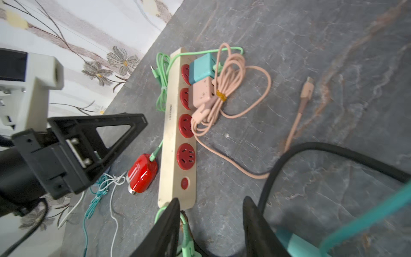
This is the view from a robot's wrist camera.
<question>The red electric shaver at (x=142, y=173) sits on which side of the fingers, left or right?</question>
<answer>Left</answer>
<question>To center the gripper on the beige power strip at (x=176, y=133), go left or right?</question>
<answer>Left</answer>
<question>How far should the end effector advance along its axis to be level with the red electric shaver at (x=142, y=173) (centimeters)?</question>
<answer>14.3 cm</answer>
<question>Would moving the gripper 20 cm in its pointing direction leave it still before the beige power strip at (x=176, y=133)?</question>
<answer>No</answer>
